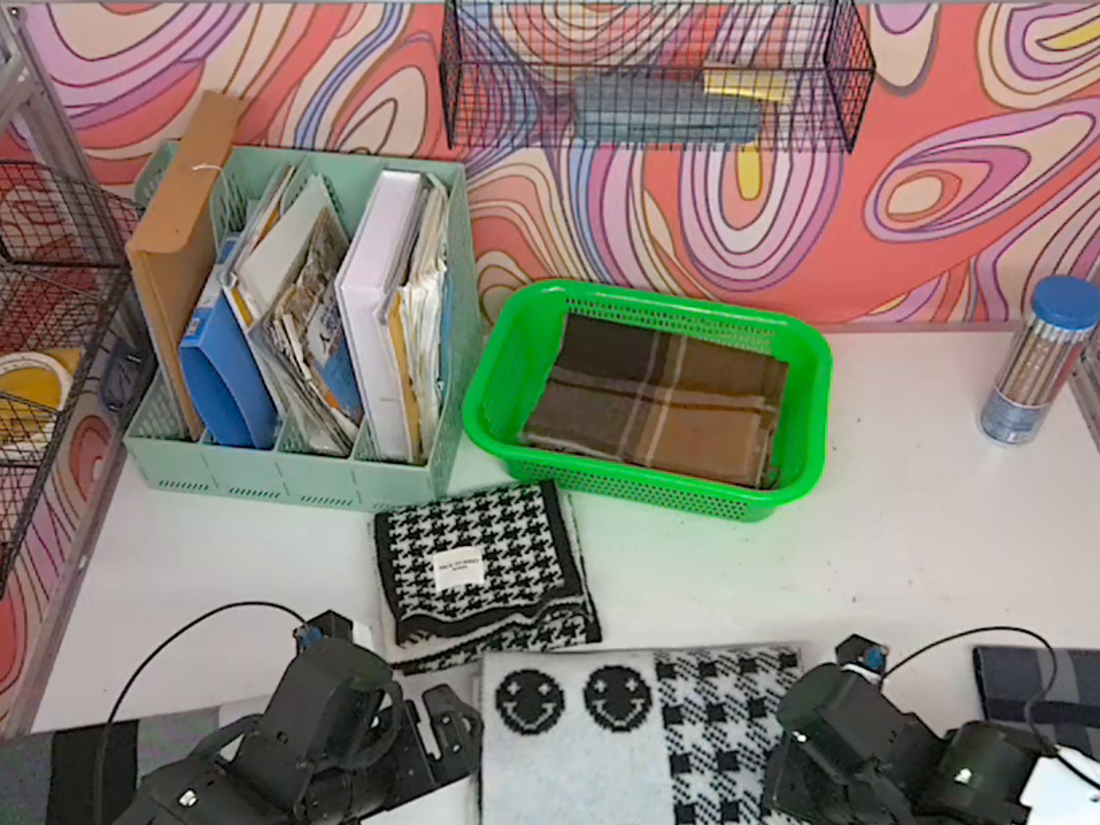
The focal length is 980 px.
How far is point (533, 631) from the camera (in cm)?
92.8
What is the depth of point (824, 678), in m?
0.668
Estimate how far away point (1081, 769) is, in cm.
56.2
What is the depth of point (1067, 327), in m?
0.975
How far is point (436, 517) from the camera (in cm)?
99.5
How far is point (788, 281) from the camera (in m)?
1.214
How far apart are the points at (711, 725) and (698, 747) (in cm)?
2.3
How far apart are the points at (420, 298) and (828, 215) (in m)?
0.516
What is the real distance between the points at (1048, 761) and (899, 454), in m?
0.562
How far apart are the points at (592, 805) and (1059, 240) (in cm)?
85.1
